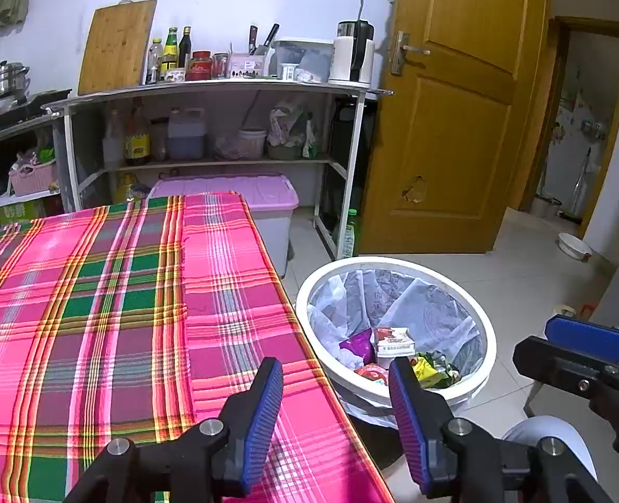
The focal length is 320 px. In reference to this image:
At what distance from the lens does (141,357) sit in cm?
23.7

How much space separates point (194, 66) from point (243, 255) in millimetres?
1126

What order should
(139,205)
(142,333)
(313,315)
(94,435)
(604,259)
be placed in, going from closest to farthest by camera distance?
(94,435) → (142,333) → (313,315) → (139,205) → (604,259)

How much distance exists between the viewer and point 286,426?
0.650 feet

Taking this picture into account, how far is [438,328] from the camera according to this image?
1.414 ft

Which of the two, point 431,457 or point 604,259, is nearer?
point 431,457

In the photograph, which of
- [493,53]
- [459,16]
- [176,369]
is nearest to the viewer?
[176,369]

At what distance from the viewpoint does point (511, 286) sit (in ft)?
4.387

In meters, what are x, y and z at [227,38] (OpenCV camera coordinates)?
(-0.376, -0.929, 1.149)

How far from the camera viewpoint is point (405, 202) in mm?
1353

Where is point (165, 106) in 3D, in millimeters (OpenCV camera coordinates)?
(-607, -613, 1156)

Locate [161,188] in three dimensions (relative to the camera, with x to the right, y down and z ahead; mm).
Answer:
(-568, -248, 1130)

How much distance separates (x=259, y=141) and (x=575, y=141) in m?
3.141

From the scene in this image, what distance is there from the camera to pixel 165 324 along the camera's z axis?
275 millimetres

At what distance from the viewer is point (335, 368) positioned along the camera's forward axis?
0.282 m

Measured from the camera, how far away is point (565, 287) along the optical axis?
1.383m

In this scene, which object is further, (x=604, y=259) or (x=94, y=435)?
(x=604, y=259)

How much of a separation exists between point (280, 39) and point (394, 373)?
1262 mm

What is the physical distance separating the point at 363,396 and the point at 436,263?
1312 mm

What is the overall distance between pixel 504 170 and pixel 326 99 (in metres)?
0.933

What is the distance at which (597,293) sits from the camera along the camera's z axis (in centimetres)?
135.8

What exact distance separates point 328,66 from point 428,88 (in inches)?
15.87

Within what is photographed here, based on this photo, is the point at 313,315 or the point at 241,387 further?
the point at 313,315
